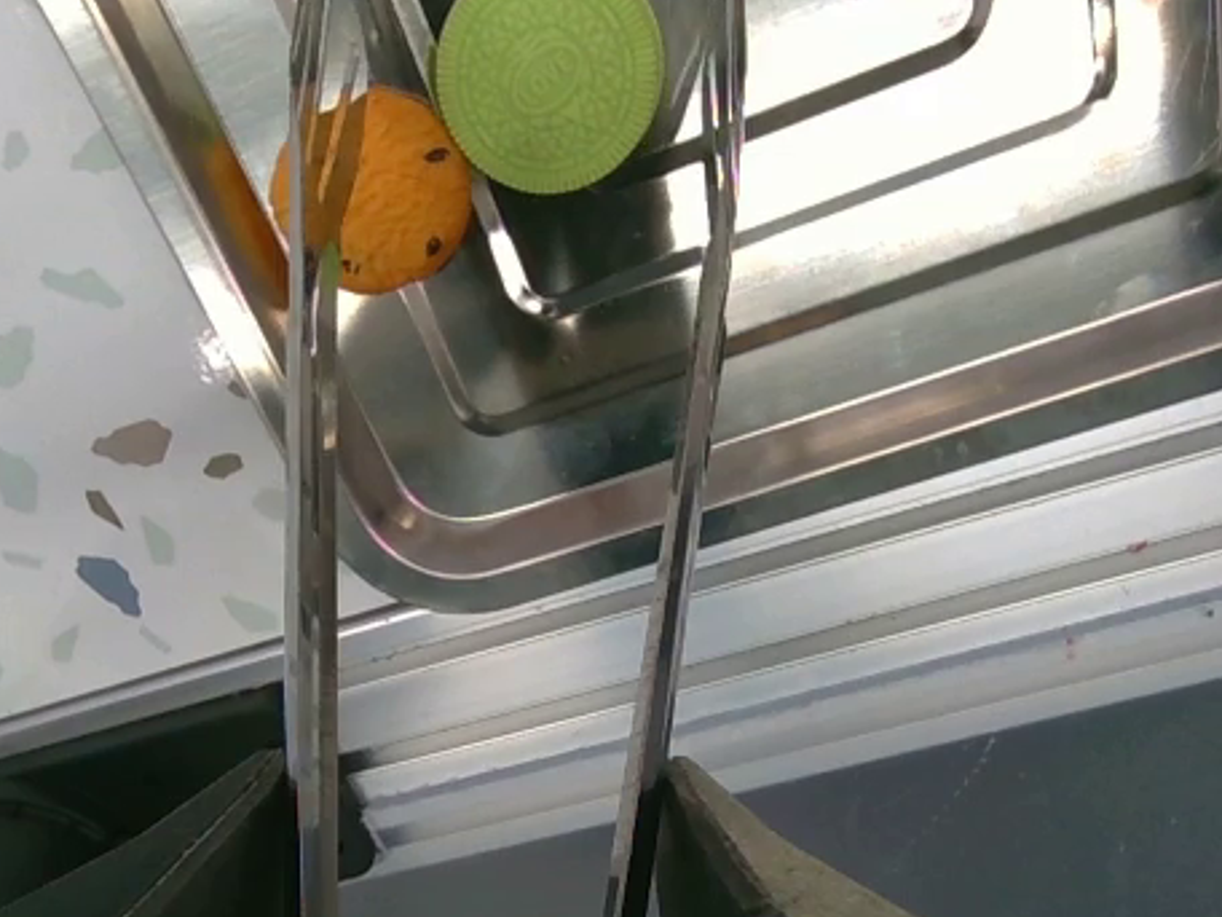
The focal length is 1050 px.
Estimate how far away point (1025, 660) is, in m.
0.28
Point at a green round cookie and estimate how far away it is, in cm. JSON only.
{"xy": [553, 41], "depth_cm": 19.9}
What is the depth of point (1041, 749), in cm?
29.5
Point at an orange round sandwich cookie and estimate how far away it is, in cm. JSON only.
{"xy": [411, 205], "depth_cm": 21.9}
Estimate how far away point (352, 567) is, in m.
0.27
